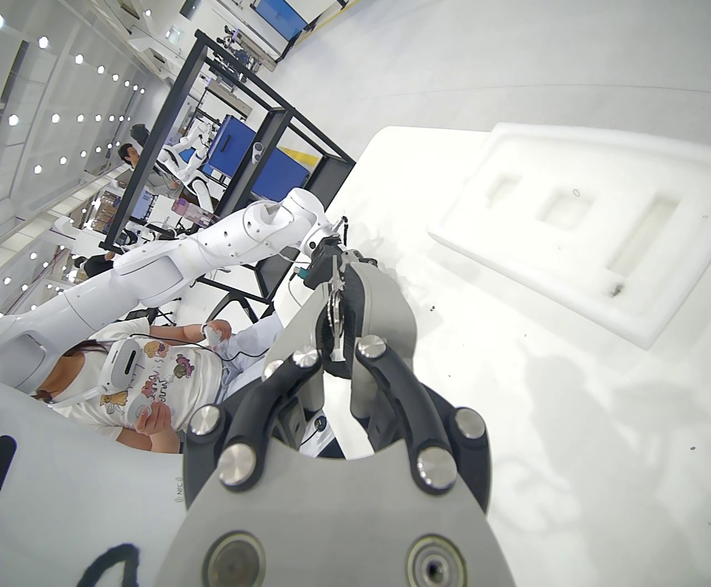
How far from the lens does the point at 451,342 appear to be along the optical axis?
1.276ft

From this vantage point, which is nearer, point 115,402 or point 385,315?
point 385,315

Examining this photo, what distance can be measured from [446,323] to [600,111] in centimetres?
113.8

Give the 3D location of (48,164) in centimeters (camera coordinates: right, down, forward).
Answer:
(-488.6, -203.8, 410.7)

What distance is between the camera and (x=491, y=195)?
383 millimetres

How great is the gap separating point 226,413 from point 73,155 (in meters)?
7.07

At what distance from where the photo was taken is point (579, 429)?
0.830 feet

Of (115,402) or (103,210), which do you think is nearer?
(115,402)

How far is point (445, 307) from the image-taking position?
0.41 m

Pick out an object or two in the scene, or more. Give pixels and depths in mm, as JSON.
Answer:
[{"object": "white worktop", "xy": [527, 416], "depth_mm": 291}]

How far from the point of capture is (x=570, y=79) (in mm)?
959

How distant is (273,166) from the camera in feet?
7.53

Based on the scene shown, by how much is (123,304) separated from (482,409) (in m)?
0.64

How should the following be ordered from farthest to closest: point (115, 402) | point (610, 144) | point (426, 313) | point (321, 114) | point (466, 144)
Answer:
1. point (321, 114)
2. point (115, 402)
3. point (466, 144)
4. point (426, 313)
5. point (610, 144)

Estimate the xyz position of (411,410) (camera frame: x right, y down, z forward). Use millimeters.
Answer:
(19, 33, 69)

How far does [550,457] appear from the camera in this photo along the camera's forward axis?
10.34 inches

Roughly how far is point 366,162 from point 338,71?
125.86 inches

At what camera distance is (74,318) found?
1.515 feet
